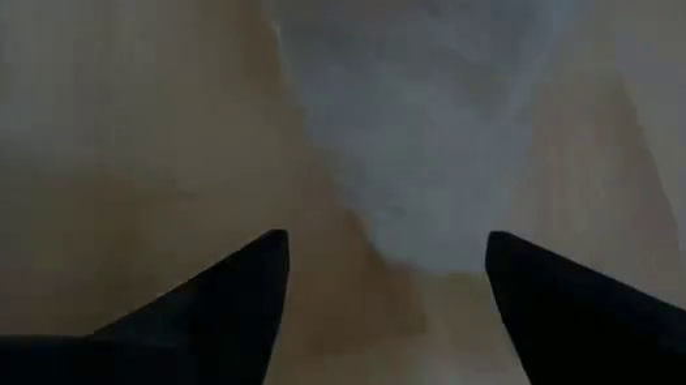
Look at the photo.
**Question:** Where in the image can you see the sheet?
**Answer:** (423, 120)

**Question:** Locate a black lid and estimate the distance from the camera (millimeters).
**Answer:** I can't answer that: there isn't a black lid in the photo.

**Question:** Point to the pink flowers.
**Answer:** I'd need a view that shows the pink flowers, and this one doesn't.

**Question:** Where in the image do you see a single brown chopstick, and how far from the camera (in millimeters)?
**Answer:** This photo doesn't show any single brown chopstick.

